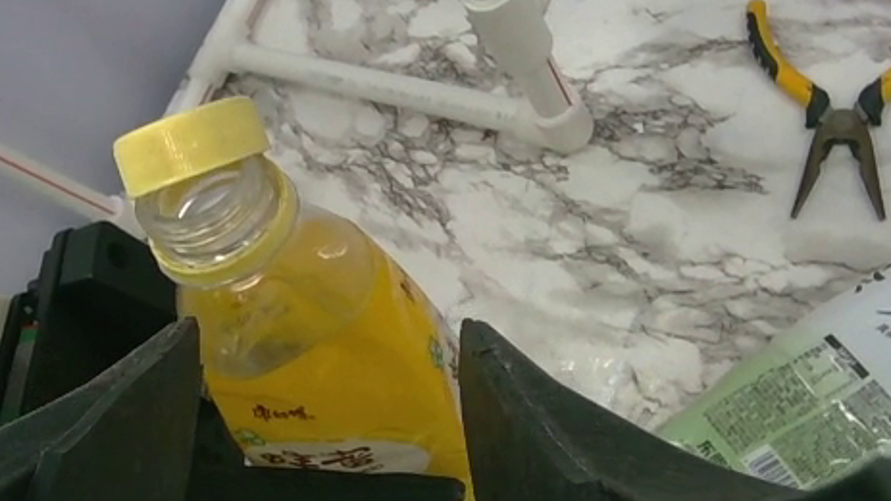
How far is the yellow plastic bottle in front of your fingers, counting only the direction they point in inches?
0.5
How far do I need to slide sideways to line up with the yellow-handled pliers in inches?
right by 11.2
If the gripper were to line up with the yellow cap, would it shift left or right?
left
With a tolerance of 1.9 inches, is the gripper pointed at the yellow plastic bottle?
yes
